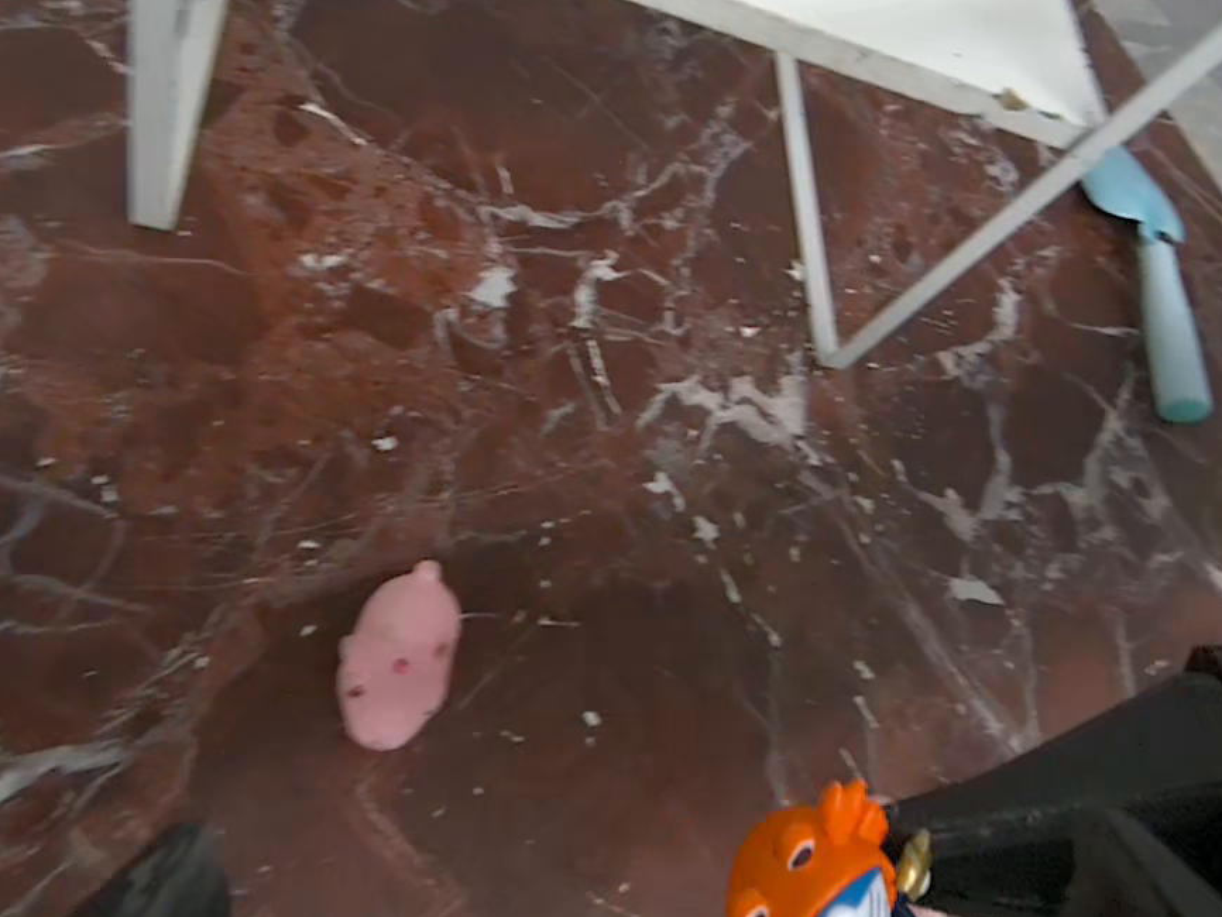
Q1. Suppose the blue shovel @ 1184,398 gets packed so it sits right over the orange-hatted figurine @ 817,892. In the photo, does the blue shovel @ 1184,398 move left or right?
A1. Left.

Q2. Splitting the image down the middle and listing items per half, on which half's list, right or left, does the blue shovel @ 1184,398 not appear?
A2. Left.

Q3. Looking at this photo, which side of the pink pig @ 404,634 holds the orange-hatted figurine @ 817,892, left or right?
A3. Right.

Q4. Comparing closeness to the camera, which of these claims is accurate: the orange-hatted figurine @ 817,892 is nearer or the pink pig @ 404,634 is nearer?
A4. The orange-hatted figurine is nearer.

